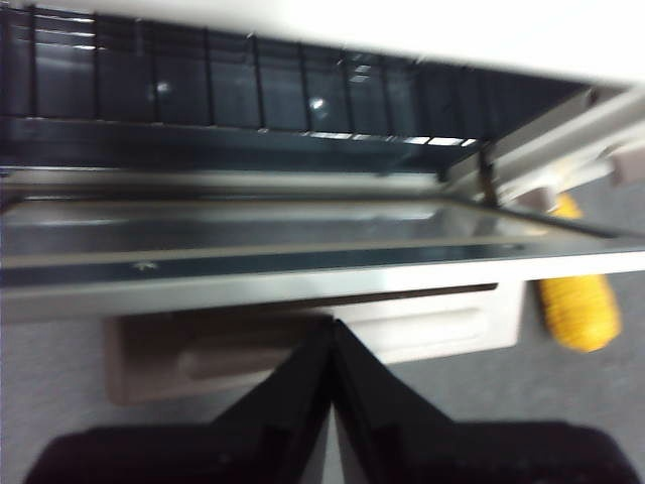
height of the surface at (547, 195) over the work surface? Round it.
Its height is 4 inches.

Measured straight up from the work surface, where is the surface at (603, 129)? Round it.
It's 6 inches up.

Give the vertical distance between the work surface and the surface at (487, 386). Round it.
Its height is 0 inches.

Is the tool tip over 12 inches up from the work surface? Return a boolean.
False

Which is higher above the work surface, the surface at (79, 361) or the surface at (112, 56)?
It's the surface at (112, 56).

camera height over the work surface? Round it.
It's 12 inches up.

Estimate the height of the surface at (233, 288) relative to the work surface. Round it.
It's 7 inches up.

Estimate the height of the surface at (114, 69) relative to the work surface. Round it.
It's 2 inches up.

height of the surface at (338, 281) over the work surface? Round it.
Its height is 7 inches.

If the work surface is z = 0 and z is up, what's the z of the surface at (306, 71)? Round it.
It's 2 inches up.

